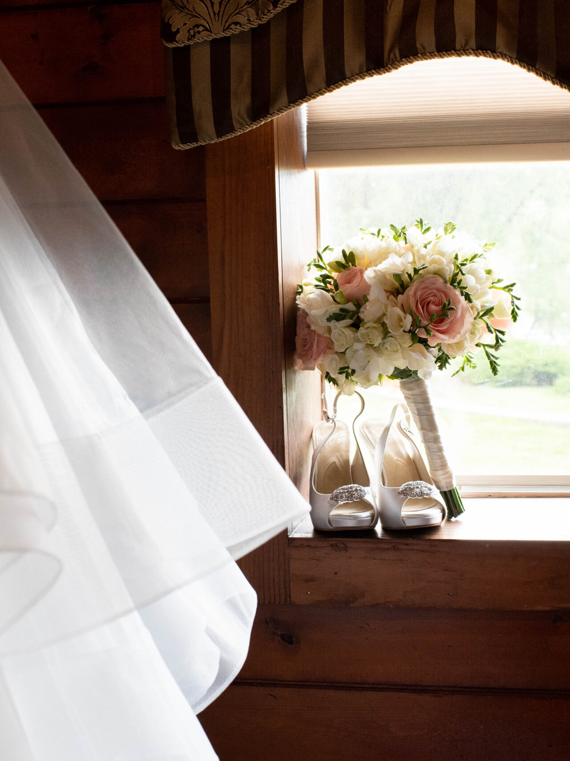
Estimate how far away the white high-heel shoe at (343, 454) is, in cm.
120.0
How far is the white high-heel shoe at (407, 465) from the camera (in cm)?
121.1
